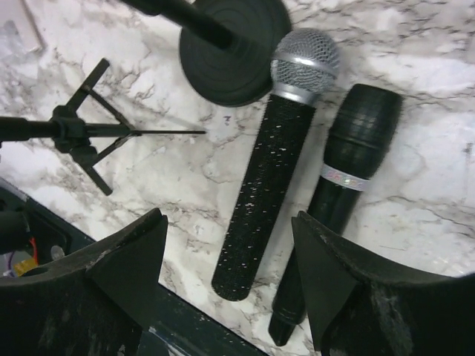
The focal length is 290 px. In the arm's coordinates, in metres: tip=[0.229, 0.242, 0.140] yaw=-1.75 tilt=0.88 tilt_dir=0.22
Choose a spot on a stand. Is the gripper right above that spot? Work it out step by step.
Stand: at (68, 130)
Where the gripper would land: (285, 194)
Gap right in the image: about -0.169 m
Gap up in the image: about 0.056 m
Image right, in the arm's axes = (cos(yaw), sin(yaw)) = (cos(-1.75), sin(-1.75)) = (-0.178, -0.984)
Image up, in the arm's axes = (-sin(yaw), cos(yaw)) = (0.984, -0.178)
Move = gap right * image right + gap up * image up = -0.169 * (-0.178, -0.984) + 0.056 * (0.984, -0.178) = (0.085, 0.156) m
Goal = tip + move = (0.229, 0.242) + (0.085, 0.156) = (0.314, 0.398) m
Distance to move = sqrt(0.085^2 + 0.156^2) = 0.178 m
Lined up (within 0.02 m)? 0.178 >= 0.02, so no
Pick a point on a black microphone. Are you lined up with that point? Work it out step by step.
Black microphone: at (304, 67)
Where the gripper would land: (285, 194)
Gap right in the image: about 0.021 m
Gap up in the image: about 0.092 m
Image right, in the arm's axes = (cos(yaw), sin(yaw)) = (cos(-1.75), sin(-1.75)) = (-0.178, -0.984)
Image up, in the arm's axes = (-sin(yaw), cos(yaw)) = (0.984, -0.178)
Move = gap right * image right + gap up * image up = 0.021 * (-0.178, -0.984) + 0.092 * (0.984, -0.178) = (0.087, -0.037) m
Goal = tip + move = (0.229, 0.242) + (0.087, -0.037) = (0.316, 0.205) m
Distance to move = sqrt(0.087^2 + (-0.037)^2) = 0.095 m
Lined up (within 0.02 m)? 0.095 >= 0.02, so no
